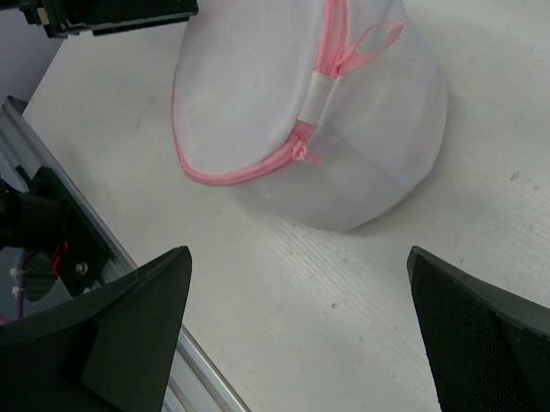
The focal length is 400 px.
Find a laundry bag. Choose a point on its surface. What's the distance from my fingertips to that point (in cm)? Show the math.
Where the fingertips would meet: at (296, 242), depth: about 14.9 cm
Laundry bag: at (310, 96), depth: about 19.2 cm
Ahead = object depth - fingertip depth = 19.2 - 14.9 = 4.3 cm
Right of the fingertips: about 0.6 cm
Down from the fingertips: about -6.5 cm
Total distance = sqrt(ahead^2 + right^2 + down^2) = sqrt(4.3^2 + 0.6^2 + (-6.5)^2) = 7.8 cm
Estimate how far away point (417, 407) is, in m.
0.269
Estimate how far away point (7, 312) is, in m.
0.523
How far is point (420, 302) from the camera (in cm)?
13.0
